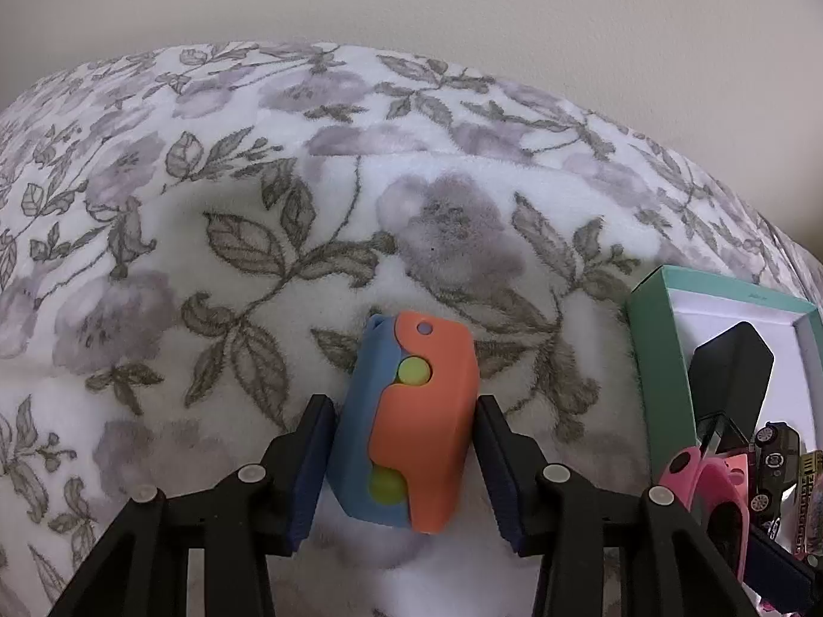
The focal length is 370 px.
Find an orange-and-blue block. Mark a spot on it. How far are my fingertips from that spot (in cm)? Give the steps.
Where the fingertips would meet: at (398, 406), depth ≈ 13.1 cm
Orange-and-blue block: at (395, 465), depth ≈ 9.8 cm
Forward = object depth - fingertip depth = 9.8 - 13.1 = -3.3 cm
Right of the fingertips ≈ -0.1 cm
Down from the fingertips ≈ 0.9 cm
Total distance = √(forward² + right² + down²) = √((-3.3)² + (-0.1)² + 0.9²) = 3.4 cm
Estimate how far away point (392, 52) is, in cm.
25.0
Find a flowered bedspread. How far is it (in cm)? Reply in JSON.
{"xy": [166, 249], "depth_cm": 14.7}
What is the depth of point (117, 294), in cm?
13.4
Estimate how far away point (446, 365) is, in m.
0.113
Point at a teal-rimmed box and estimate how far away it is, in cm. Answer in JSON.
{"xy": [668, 308], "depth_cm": 12.2}
